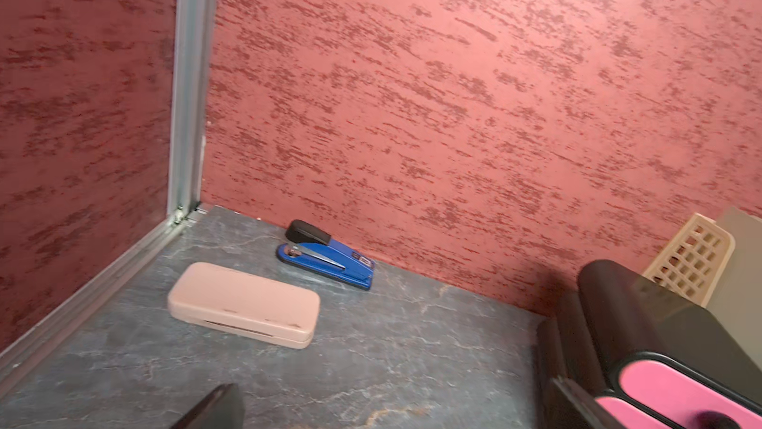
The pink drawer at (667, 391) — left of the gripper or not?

no

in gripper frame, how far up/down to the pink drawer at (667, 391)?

Move 0.206 meters down.

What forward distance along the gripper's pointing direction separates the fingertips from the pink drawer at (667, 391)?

I'd say 0.151 meters.

